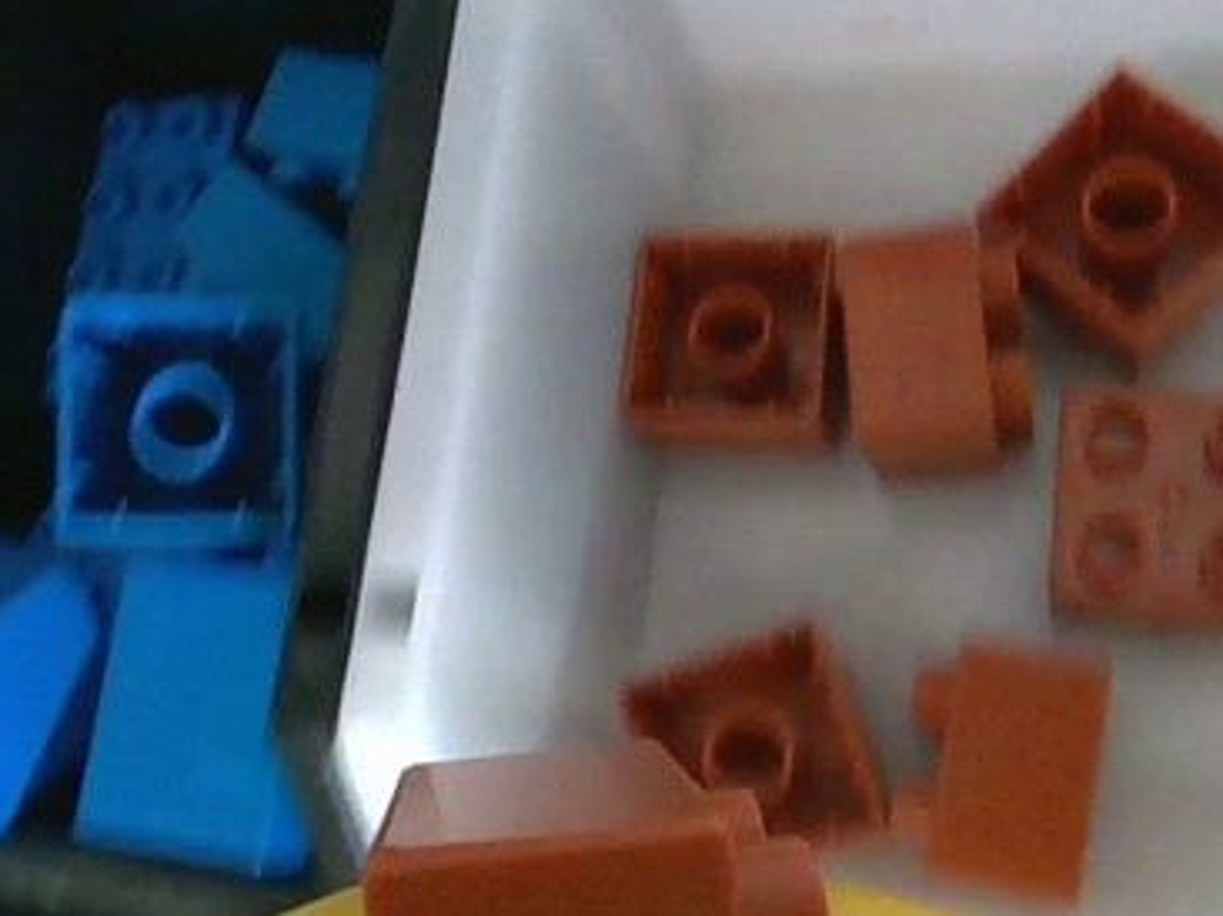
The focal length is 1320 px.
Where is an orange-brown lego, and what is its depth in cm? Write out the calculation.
Position in the image: (1177, 483)
Opposite edges: (1171, 627), (1187, 393)
Size in the image = √((1187 - 1171)² + (627 - 393)²) = 235 px
Real size ≈ 3.2 cm
Depth = focal length × real size / size in the image = 1320 × 3.2 / 235 = 18.0 cm
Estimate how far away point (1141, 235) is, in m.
0.196
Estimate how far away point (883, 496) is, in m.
0.212
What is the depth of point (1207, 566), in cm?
17.4
